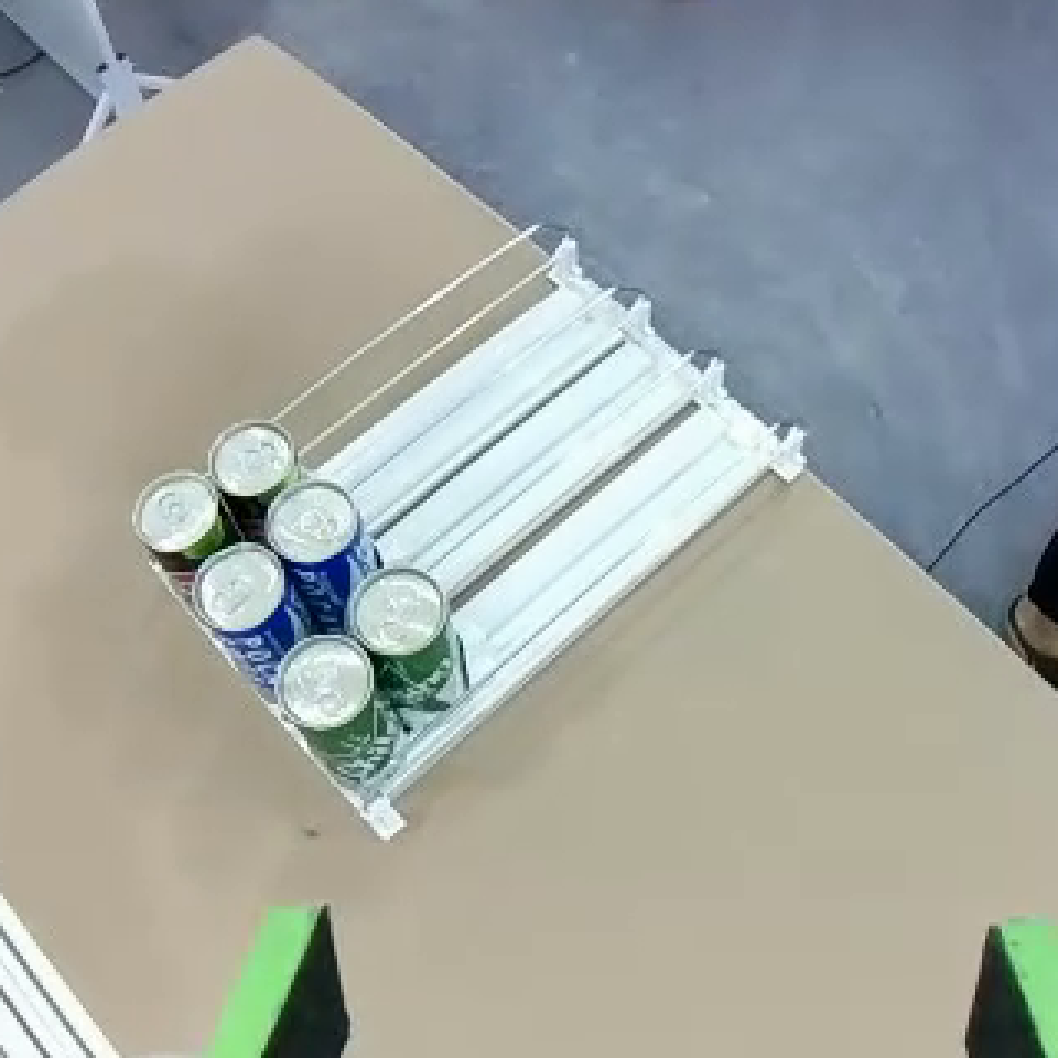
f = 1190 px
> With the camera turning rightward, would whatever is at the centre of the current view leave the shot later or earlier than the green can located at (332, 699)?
Later.
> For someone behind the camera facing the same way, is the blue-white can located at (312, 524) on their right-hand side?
No.
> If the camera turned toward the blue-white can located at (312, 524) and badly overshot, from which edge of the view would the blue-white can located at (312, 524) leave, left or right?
Right.
